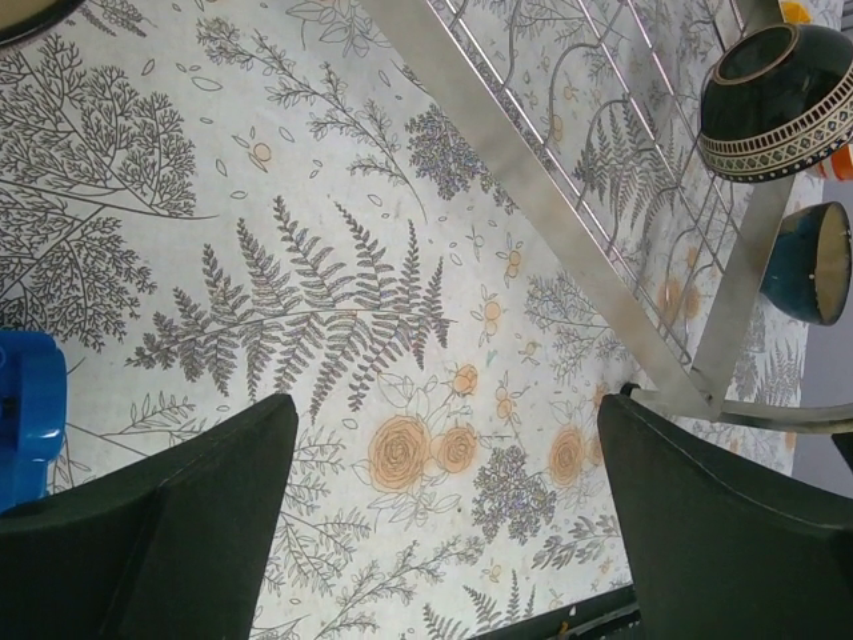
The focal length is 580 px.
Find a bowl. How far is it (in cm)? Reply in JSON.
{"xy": [795, 83], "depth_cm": 34.1}
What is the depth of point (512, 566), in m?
0.36
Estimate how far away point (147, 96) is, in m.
0.21
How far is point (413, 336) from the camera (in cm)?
30.0
